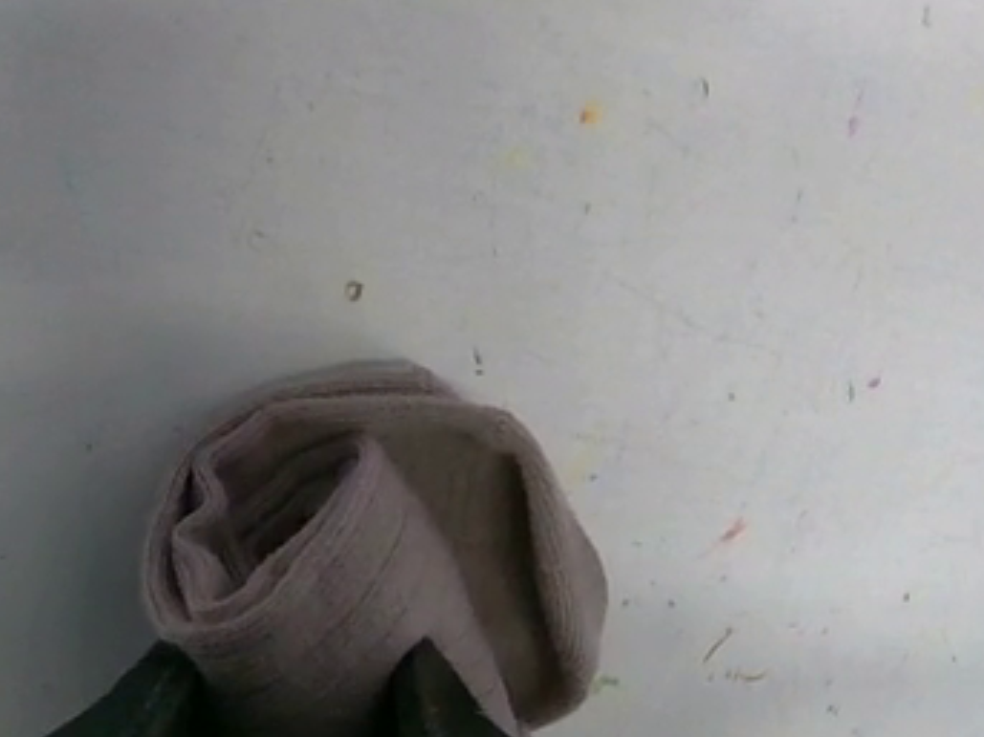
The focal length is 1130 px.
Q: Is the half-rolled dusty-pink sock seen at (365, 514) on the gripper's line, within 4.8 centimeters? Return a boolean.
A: true
